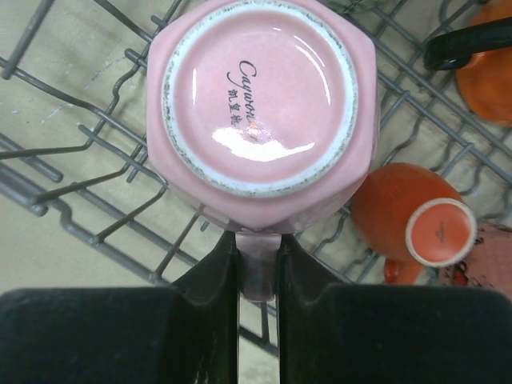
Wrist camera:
Which side should I shove the dish rack near x=468, y=150 from, left or right, so it slides out of the frame across the closer side edge?
A: right
B: left
Answer: B
In this frame rotated by 180 degrees, is the orange mug near x=410, y=215 to the right or left of the pink ceramic mug near x=264, y=111?
A: left
B: right
Answer: A
If you extend the line from the orange mug near x=410, y=215 through the pink ceramic mug near x=264, y=111 beyond the pink ceramic mug near x=264, y=111, does it keep heading left or right horizontally?
A: right
B: left
Answer: B
If you swept your gaze across the photo from one side edge to the other, which edge, right or left, should you start from to reach the dish rack near x=468, y=150 as early as possible?
A: left
B: right
Answer: B
If an editor dragged the two together until they overlapped, respecting occlusion by depth, which of the pink ceramic mug near x=264, y=111 or the orange mug near x=410, y=215 would stay fully visible?
A: the orange mug
B: the pink ceramic mug
Answer: B
